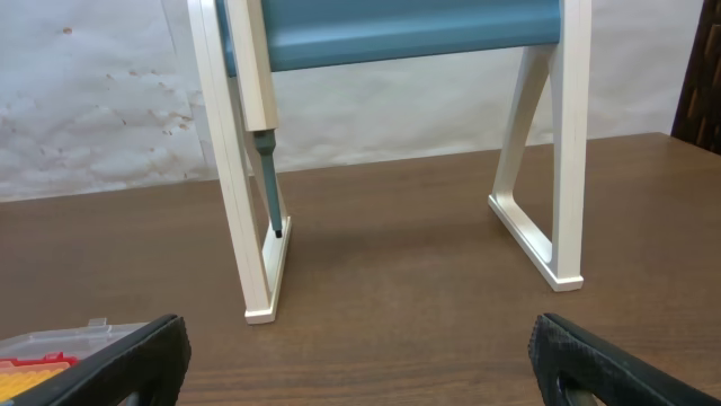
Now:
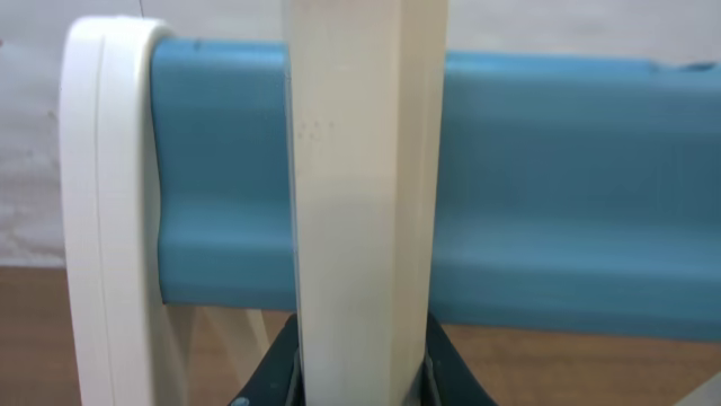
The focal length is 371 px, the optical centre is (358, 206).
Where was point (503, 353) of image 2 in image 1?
[433, 180]
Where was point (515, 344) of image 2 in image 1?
[442, 175]
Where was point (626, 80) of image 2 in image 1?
out of view
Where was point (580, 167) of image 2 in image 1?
out of view
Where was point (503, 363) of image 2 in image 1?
[432, 184]
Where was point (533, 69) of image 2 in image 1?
out of view
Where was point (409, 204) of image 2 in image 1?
out of view
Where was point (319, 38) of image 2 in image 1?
out of view
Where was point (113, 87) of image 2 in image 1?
out of view
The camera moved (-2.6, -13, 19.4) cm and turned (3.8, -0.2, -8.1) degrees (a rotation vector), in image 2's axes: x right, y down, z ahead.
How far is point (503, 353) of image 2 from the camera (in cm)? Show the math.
In image 1: (433, 180)
Lens distortion: small
Without the rotation = (433, 180) rotated by (-3.8, 0.2, 8.1) degrees = (435, 215)
Parallax in y = 215 − 353 = -138 px
Pixels from centre = 215 − 206 = 9 px
Depth = (focal length × move down − pixels from centre × move ahead) / parallax = (371 × (-13) − 9 × 19.4) / (-138) = (-4823 − 174.6) / (-138) = -4997.6 / (-138) = 36.2 cm
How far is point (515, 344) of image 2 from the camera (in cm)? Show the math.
In image 1: (442, 175)
Lens distortion: small
Without the rotation = (442, 175) rotated by (-3.8, 0.2, 8.1) degrees = (445, 212)
Parallax in y = 212 − 344 = -132 px
Pixels from centre = 212 − 206 = 6 px
Depth = (focal length × move down − pixels from centre × move ahead) / parallax = (371 × (-13) − 6 × 19.4) / (-132) = (-4823 − 116.4) / (-132) = -4939.4 / (-132) = 37.4 cm
